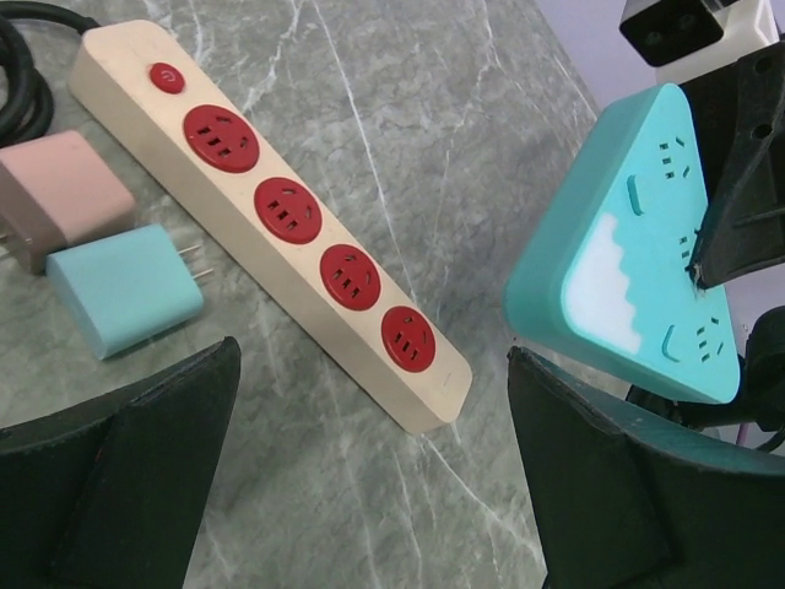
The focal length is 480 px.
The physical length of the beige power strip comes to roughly 24.6 centimetres.
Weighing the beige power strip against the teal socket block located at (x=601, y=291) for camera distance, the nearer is the teal socket block.
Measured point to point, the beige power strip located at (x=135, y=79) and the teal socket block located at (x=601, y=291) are 21.4 centimetres apart.
